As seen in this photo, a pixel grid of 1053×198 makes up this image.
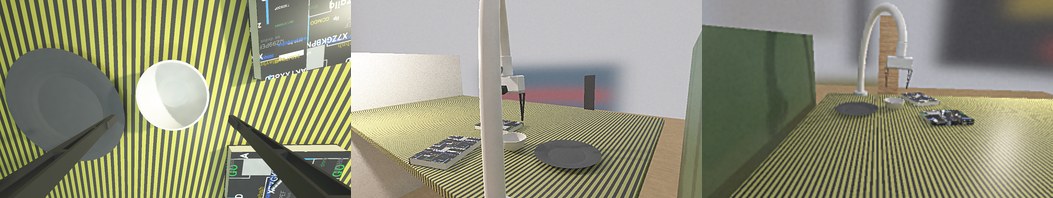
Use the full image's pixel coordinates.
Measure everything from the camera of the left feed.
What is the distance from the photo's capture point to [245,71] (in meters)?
0.205

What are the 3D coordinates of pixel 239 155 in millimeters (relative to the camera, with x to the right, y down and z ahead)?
(120, 107, 227)

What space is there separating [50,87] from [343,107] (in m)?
0.527

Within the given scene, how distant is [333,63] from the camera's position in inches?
6.86

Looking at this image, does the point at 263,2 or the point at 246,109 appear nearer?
the point at 263,2

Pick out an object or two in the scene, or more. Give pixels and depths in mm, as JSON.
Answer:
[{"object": "book", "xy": [260, 177], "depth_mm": 239}, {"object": "bowl", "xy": [172, 95], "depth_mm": 218}, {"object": "plate", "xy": [62, 100], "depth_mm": 231}]

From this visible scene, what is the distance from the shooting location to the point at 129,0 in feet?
0.603

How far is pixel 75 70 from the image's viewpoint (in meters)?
0.208

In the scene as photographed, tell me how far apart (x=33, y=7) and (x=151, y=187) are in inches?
15.90

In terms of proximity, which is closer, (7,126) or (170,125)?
(170,125)

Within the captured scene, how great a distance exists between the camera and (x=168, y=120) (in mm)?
208

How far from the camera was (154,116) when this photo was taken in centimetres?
20.2

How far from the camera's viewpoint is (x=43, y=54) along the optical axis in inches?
7.82

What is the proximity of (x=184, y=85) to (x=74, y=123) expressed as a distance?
23.3 cm

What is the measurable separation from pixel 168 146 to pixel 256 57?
0.225 meters

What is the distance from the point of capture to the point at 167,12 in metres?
0.186

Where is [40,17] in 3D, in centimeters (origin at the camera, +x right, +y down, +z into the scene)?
(-21.8, -13.2, 19.7)

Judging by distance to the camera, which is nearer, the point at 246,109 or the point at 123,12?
the point at 123,12
